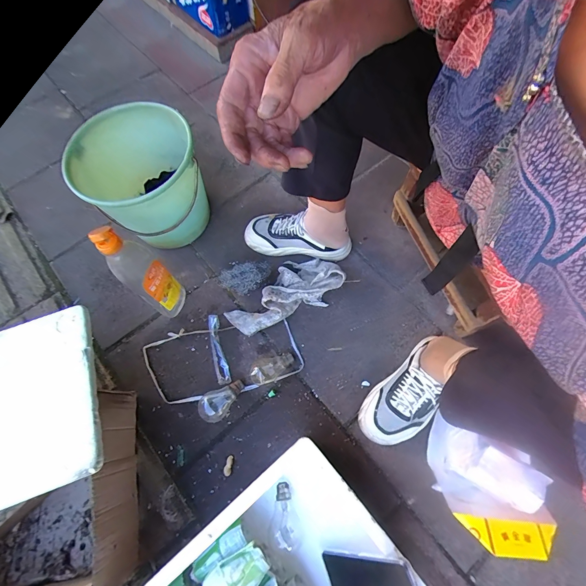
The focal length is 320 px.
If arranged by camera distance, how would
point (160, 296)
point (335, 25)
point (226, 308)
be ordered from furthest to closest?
point (226, 308), point (160, 296), point (335, 25)

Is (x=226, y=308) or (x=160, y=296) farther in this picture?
(x=226, y=308)

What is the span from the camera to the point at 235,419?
63.4cm

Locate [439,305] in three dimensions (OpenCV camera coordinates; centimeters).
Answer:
(32.8, 2.9, 70.8)

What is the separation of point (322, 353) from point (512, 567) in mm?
476

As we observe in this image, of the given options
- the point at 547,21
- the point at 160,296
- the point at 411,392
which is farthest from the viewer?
the point at 160,296

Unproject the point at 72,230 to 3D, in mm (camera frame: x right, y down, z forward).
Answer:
(-575, -164, 823)

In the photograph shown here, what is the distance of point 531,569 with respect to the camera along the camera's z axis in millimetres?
532

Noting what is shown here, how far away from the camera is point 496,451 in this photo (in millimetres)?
506

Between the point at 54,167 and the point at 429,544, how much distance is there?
1.33 m

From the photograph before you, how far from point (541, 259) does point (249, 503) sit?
19.07 inches

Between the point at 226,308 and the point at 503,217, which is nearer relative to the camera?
the point at 503,217

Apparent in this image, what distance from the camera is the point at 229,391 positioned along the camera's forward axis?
636mm

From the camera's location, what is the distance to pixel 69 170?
643 mm

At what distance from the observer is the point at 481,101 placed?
9.16 inches

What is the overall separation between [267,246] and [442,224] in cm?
38.3

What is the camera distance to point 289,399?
0.65 meters

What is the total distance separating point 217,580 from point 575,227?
0.59 meters

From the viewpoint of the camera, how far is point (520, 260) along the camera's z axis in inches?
8.89

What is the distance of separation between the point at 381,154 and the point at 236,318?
60.4cm

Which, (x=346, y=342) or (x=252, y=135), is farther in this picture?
(x=346, y=342)

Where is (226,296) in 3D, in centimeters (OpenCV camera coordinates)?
(-15.6, 0.9, 73.7)

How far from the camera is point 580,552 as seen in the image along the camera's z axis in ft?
1.78
